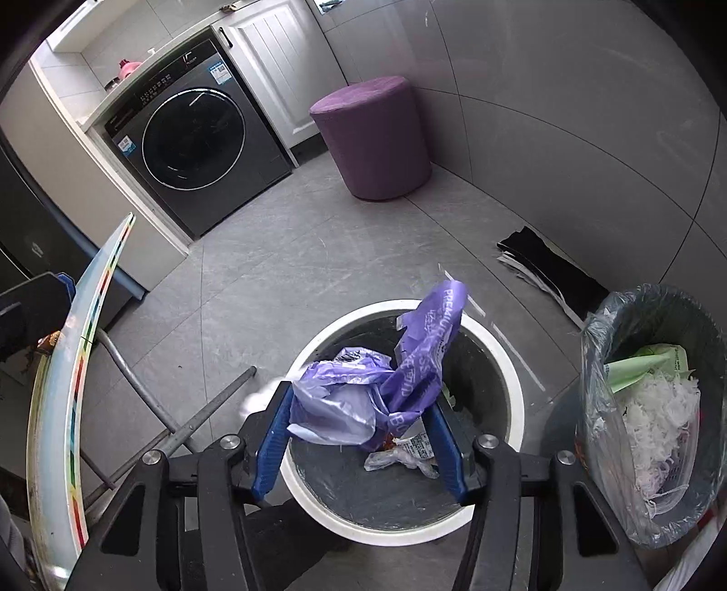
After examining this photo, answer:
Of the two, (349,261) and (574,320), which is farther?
(349,261)

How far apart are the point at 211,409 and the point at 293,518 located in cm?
23.5

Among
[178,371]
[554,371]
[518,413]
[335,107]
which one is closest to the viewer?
[518,413]

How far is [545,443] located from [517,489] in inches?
18.25

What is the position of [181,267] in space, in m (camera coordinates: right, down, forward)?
(-0.863, -0.242, 1.149)

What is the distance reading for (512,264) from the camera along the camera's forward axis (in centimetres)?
55.6

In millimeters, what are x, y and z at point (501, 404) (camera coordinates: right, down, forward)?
(135, 82, 230)

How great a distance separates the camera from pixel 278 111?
97.4cm

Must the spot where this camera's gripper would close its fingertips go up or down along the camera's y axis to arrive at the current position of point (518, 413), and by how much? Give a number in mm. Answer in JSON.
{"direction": "down", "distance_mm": 47}

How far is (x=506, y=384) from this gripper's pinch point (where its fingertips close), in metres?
0.162

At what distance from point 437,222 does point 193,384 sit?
2.802ft

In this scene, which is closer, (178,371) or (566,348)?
(566,348)

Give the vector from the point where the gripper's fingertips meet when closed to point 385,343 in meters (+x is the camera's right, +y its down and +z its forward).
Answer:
(0.030, -0.004, 0.206)

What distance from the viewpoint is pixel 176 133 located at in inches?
31.50

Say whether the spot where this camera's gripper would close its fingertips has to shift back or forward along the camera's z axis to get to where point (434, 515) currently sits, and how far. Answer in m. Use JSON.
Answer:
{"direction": "forward", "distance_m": 0.082}

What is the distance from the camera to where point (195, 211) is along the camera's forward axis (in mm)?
1111

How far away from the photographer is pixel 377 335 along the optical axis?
0.326 meters

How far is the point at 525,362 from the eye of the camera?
46.0 cm

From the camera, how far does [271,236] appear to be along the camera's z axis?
0.957m

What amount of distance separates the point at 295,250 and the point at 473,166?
1.989 ft

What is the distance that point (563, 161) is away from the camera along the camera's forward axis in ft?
1.217

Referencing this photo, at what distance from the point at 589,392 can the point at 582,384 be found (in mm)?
12

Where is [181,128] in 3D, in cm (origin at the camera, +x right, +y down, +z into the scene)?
(-74.7, -79.1, 79.3)

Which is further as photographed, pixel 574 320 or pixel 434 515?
pixel 574 320

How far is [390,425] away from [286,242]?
89.4 centimetres

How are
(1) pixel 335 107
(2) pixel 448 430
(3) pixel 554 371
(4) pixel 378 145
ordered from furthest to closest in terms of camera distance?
(4) pixel 378 145 → (1) pixel 335 107 → (3) pixel 554 371 → (2) pixel 448 430

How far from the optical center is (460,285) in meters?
0.107
